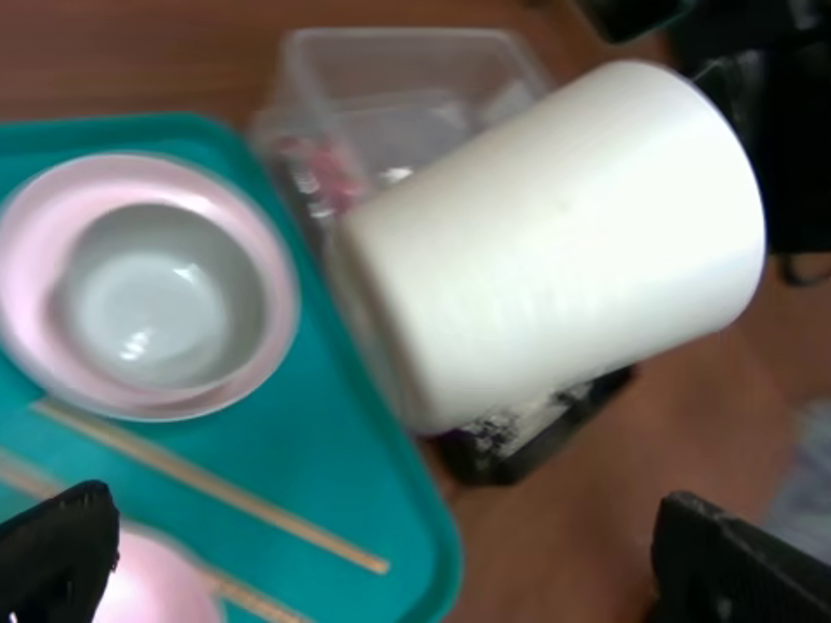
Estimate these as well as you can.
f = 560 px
Question: How far in front of the end effector tip, along its axis, is the grey-green bowl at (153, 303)? Give it in cm. Digits only.
Answer: 25.7

Question: Looking at the image, how far left or right of the fingertips is the grey-green bowl? Give it in cm. Digits only. Use signs: + is right.
Answer: -15.2

Question: distance left right from fingers to the plate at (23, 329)? Give it in cm. Digits only. Count right as positive.
Answer: -20.2

Question: Compute the distance along the gripper's forward axis from the finger tips to the plate. Give it in cm. Digits only.
Answer: 20.2

